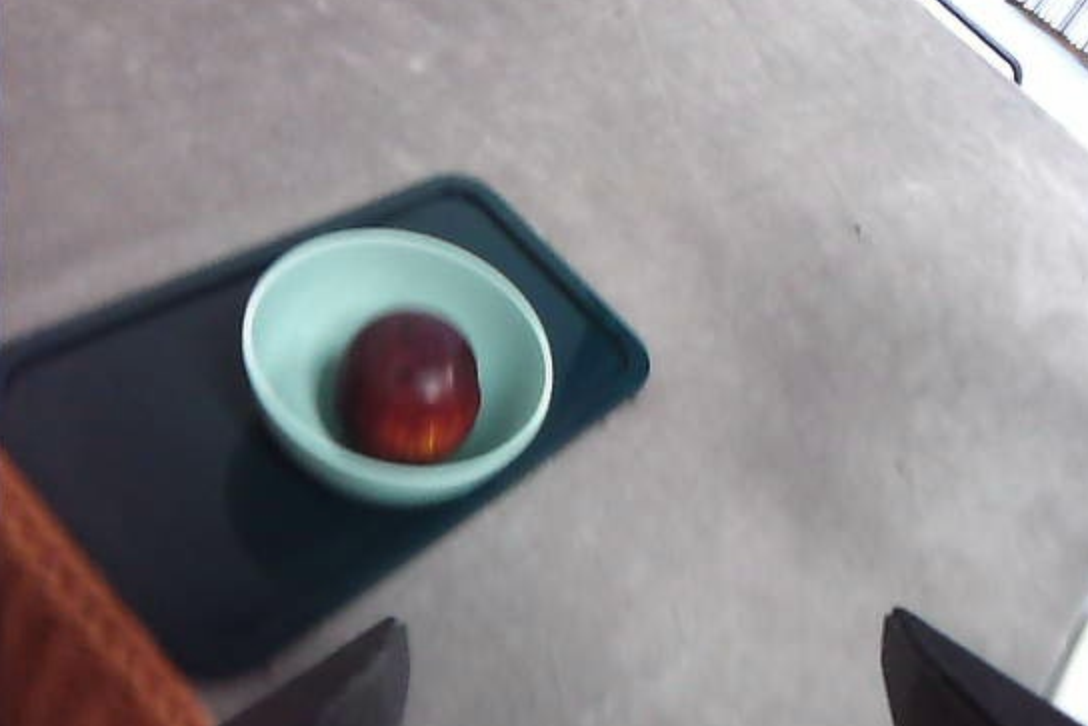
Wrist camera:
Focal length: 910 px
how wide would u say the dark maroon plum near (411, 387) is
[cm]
5.5 centimeters, roughly.
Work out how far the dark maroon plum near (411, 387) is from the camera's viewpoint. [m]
Somewhere near 0.360 meters.
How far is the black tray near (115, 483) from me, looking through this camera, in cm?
34.9 centimeters from the camera.
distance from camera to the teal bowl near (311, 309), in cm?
39.2 centimeters or so.
